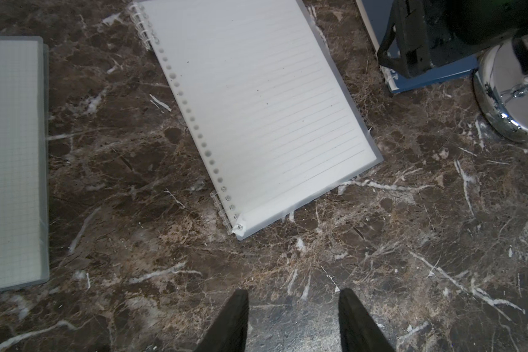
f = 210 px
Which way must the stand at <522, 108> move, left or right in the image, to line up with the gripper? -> left
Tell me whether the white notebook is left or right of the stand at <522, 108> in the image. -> left
